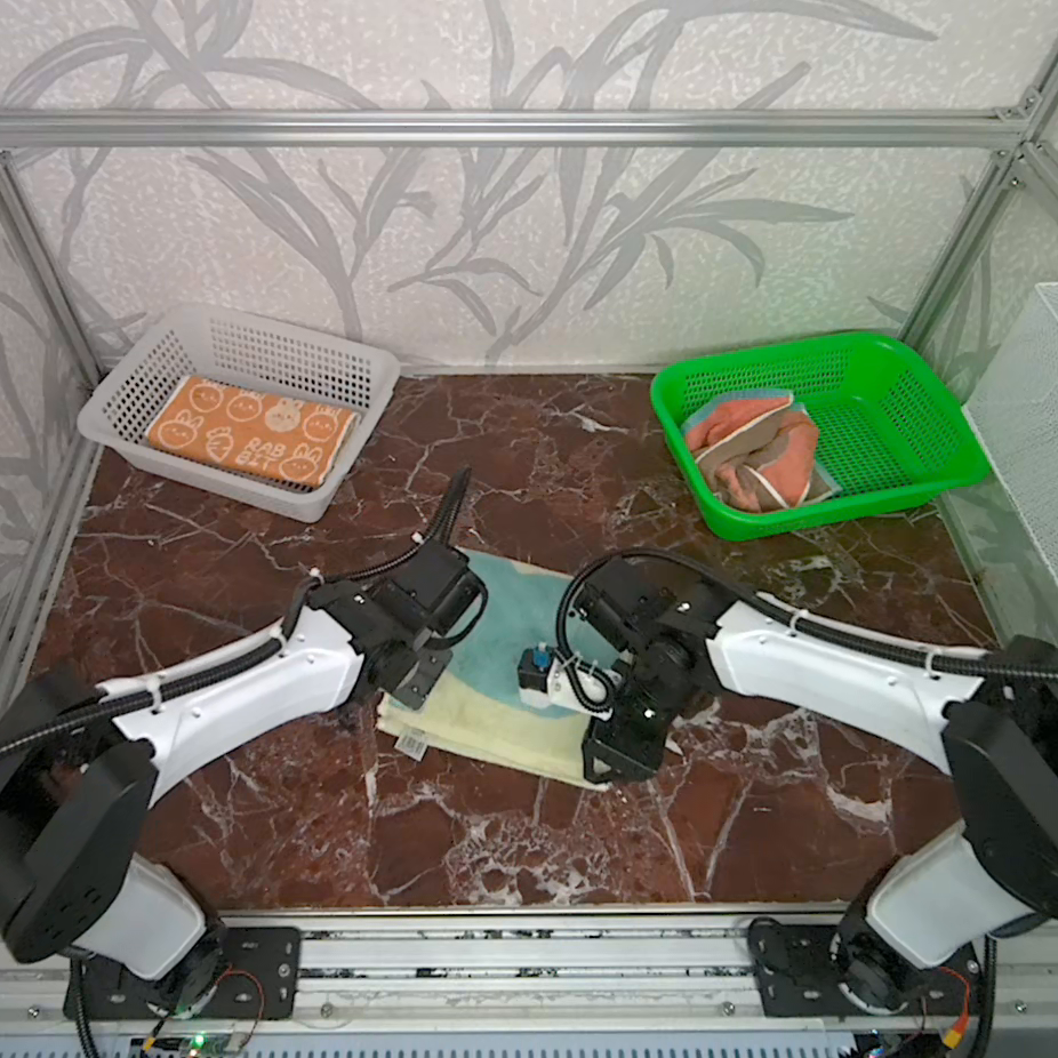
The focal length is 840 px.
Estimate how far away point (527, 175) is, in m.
1.046
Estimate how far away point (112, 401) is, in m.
1.090
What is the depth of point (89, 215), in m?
1.075
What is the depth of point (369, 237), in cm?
111.2
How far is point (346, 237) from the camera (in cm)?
111.1
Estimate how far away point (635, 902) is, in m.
0.797
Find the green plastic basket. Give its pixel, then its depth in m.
(892, 433), 1.159 m
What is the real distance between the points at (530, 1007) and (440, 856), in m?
0.148
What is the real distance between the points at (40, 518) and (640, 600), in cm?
83.2
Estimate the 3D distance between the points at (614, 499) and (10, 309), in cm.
81.4
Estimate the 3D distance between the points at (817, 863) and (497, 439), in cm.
62.0
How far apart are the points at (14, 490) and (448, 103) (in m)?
0.725
